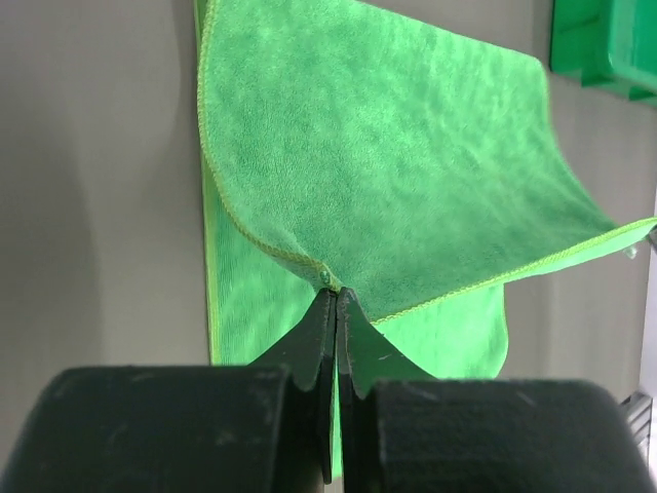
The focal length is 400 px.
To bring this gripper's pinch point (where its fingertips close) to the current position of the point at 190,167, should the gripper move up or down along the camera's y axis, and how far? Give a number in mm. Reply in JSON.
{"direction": "up", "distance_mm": 62}

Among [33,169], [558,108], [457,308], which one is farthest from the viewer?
[558,108]

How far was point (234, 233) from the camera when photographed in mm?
233

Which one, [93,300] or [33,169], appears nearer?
[33,169]

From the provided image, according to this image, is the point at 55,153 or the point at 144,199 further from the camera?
the point at 144,199

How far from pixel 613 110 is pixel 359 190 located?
1.405ft

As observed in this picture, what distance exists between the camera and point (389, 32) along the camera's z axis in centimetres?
26.8

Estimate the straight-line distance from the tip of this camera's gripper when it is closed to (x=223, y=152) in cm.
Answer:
11.7

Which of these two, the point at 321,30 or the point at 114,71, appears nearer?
the point at 114,71

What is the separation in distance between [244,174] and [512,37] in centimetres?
29.8

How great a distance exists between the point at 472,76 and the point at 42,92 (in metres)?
0.290

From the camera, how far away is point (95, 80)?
0.189 m

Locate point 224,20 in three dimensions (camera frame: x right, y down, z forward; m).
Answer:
(-0.059, -0.123, 0.215)

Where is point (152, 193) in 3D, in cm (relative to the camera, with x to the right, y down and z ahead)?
(-9.5, -2.8, 20.9)

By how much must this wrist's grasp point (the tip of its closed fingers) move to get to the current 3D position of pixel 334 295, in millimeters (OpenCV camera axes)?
(-1, -3, -11)

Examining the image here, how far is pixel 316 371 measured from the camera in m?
0.075

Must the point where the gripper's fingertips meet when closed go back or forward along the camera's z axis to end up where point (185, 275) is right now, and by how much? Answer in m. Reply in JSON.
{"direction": "forward", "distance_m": 0.075}

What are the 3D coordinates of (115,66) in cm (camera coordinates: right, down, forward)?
(-10.6, -8.8, 19.3)

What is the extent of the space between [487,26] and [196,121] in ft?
0.887

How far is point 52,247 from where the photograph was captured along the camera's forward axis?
0.615ft

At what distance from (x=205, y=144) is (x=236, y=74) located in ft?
0.140

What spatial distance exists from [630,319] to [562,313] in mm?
230

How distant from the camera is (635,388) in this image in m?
0.666

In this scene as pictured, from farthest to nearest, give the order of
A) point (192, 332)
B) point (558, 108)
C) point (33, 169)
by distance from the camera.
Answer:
point (558, 108)
point (192, 332)
point (33, 169)

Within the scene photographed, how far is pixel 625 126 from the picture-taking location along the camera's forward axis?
0.523m

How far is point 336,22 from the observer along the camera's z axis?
0.246 m

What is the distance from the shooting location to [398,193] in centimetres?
27.7
